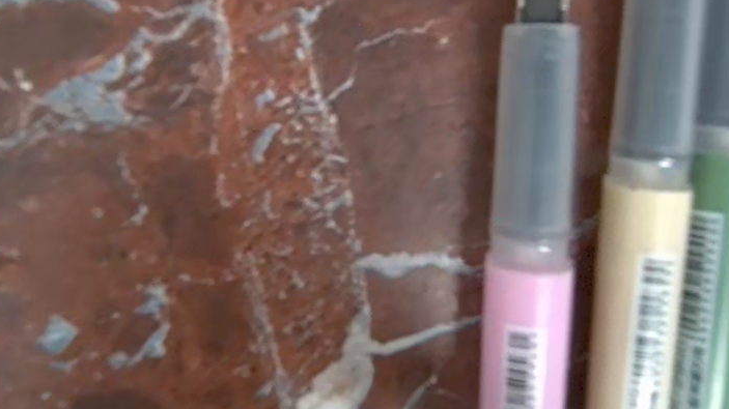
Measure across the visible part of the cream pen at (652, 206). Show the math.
Physical size ≈ 1.2 cm
Endpoints: (602, 201), (691, 211)
Size in pixels = √((691 - 602)² + (211 - 201)²) = 90 px
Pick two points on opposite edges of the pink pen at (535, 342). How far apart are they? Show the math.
Physical size ≈ 1.2 cm
Endpoints: (482, 339), (568, 344)
Size in pixels = √((568 - 482)² + (344 - 339)²) = 86 px
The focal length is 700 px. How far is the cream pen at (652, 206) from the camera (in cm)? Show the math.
Distance = focal length · physical size / size in pixels = 700 · 1.2 / 90 = 9.3 cm
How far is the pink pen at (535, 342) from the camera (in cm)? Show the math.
Distance = focal length · physical size / size in pixels = 700 · 1.2 / 86 = 9.8 cm
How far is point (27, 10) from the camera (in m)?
0.088
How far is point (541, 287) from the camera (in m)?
0.093
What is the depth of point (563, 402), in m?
0.098
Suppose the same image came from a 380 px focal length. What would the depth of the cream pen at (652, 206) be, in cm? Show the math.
Distance = focal length · physical size / size in pixels = 380 · 1.2 / 90 = 5.1 cm
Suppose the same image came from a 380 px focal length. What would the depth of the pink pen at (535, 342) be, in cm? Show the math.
Distance = focal length · physical size / size in pixels = 380 · 1.2 / 86 = 5.3 cm
